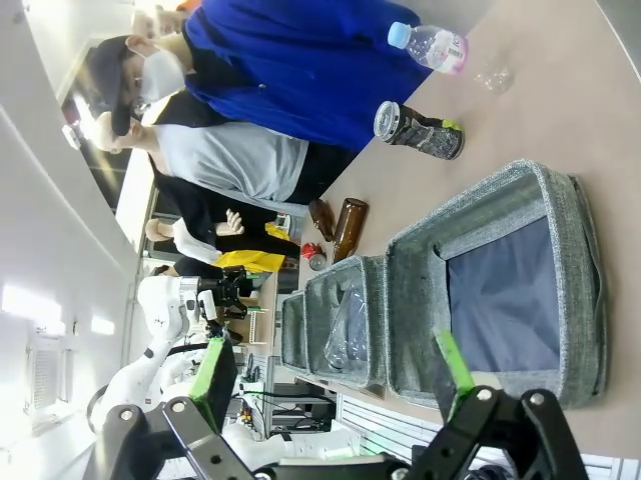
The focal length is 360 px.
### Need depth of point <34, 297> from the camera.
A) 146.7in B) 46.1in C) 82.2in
C

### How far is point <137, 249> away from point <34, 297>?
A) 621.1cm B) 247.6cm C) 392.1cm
B

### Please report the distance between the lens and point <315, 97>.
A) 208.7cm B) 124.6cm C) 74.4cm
C

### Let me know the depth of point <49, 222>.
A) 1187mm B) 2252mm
B

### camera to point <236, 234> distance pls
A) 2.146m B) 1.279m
B

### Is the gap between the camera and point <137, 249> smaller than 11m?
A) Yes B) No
A

